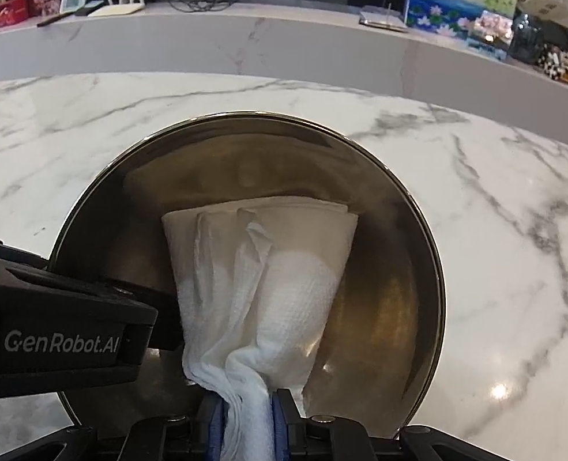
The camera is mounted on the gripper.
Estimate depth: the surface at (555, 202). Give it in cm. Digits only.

34.3

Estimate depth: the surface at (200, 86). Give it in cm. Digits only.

46.1

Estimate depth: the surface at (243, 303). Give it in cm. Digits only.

13.2

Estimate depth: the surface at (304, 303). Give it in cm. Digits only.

13.4

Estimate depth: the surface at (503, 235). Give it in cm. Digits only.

29.1

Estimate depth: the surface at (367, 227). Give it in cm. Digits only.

13.7

